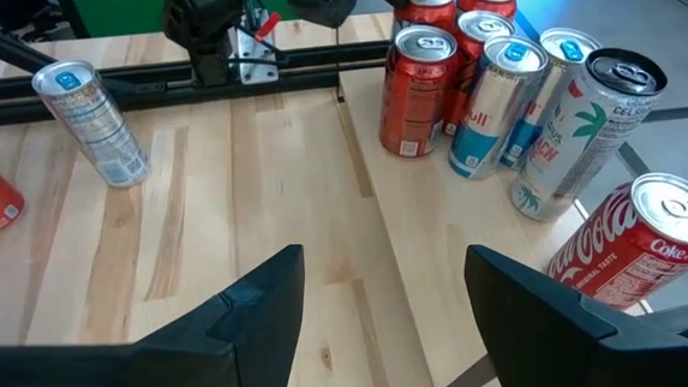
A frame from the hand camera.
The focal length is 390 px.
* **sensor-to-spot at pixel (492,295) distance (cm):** 9
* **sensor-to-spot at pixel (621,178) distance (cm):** 154
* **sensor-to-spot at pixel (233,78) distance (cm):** 54
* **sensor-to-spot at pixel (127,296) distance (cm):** 38
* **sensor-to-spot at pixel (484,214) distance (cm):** 38
